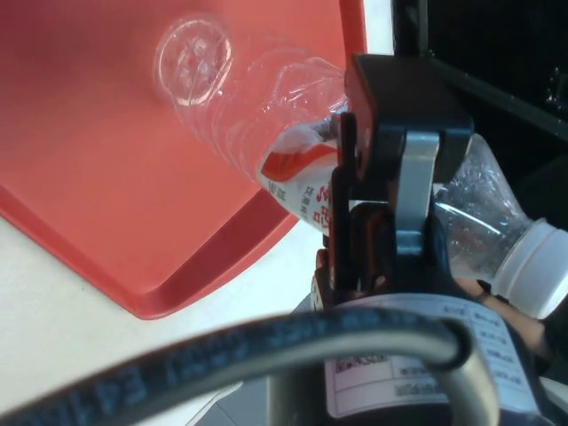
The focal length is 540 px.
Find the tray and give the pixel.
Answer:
(89, 132)

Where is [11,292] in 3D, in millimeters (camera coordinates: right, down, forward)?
(-162, 41, 323)

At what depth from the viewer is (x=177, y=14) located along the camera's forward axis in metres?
0.295

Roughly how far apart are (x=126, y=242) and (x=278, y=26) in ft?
0.575

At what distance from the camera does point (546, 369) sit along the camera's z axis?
1.399 metres

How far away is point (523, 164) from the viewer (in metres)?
1.709

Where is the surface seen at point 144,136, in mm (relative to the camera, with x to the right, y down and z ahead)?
(-85, -52, 325)

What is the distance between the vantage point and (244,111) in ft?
0.839

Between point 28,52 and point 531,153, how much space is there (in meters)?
1.674

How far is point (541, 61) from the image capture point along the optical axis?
60.59 inches

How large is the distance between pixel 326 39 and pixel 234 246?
0.171m

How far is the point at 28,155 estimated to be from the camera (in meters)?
0.277

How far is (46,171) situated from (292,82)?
0.143 m

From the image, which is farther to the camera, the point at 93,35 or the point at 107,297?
the point at 107,297

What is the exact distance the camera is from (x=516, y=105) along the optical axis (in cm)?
165.1

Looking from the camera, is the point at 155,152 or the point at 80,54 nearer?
the point at 80,54

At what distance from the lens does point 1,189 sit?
274 millimetres

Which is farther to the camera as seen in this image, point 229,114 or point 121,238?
point 121,238
